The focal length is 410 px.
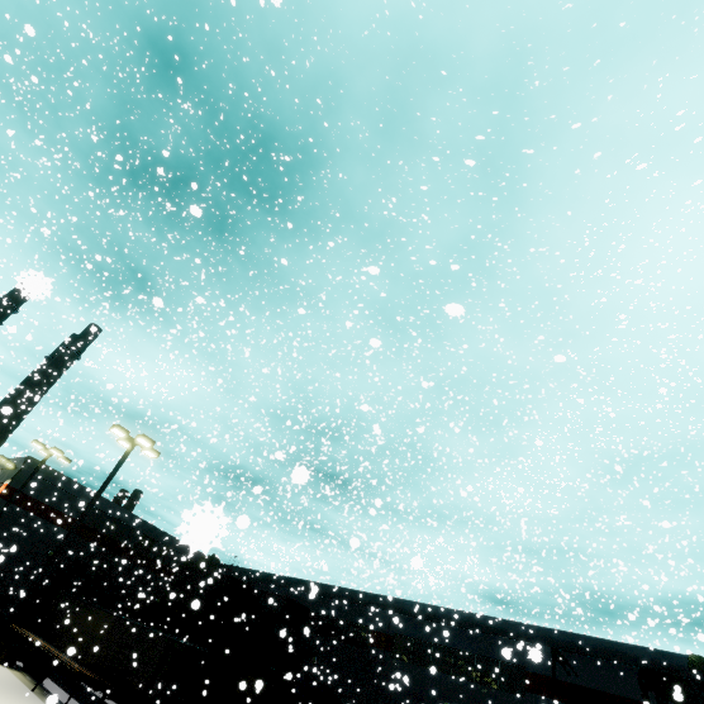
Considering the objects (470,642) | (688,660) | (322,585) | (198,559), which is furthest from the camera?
(198,559)

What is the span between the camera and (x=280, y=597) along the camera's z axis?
26.7 metres

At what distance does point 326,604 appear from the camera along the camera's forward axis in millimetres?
33823

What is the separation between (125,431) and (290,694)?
20.2 meters

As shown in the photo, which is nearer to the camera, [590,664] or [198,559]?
[590,664]

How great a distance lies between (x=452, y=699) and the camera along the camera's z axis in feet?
82.3

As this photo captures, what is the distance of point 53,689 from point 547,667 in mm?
27609

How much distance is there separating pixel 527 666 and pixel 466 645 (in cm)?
379

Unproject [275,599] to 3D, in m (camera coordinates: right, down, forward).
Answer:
(-5.24, 16.72, 26.80)

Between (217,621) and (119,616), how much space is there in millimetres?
5758

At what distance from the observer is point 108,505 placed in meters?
35.7

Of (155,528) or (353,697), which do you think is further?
(155,528)

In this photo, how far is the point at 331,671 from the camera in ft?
98.2

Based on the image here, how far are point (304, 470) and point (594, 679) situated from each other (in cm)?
2892

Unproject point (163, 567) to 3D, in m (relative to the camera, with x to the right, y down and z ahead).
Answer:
(-18.58, 21.32, 38.77)

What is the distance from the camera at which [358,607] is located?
1267 inches

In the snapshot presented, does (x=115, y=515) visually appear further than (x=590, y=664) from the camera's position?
Yes

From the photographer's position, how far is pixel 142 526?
37693 millimetres

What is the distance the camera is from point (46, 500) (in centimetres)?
3095

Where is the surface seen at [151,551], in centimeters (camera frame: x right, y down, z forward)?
(-1950, 1938, 3811)

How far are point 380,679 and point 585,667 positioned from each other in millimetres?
13171

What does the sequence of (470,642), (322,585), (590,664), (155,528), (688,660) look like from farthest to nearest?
(155,528) > (322,585) > (470,642) > (590,664) > (688,660)

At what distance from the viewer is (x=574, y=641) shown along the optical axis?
2388 cm
